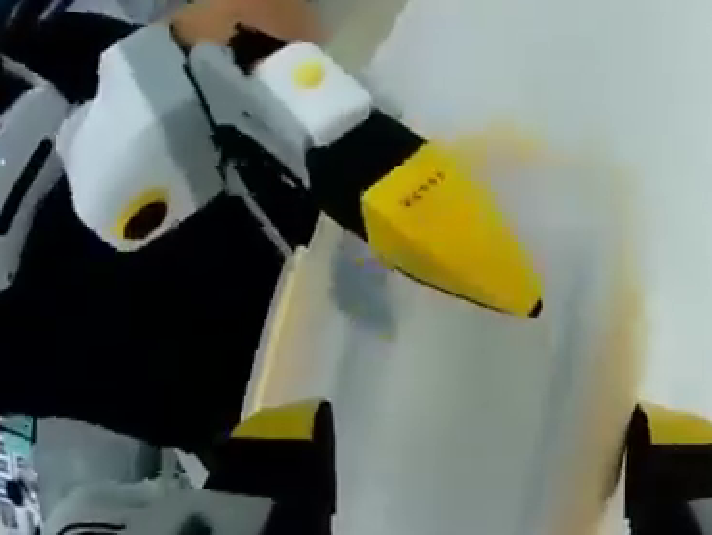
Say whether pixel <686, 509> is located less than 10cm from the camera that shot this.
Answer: yes
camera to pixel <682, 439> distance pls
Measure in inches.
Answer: Somewhere near 2.8in.
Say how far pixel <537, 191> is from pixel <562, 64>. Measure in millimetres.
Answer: I'd say 103mm.
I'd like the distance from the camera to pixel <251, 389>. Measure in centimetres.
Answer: The camera is 33.8cm from pixel <251, 389>.
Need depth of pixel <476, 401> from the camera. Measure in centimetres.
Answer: Looks like 19.1cm.
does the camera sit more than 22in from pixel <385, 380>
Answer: no
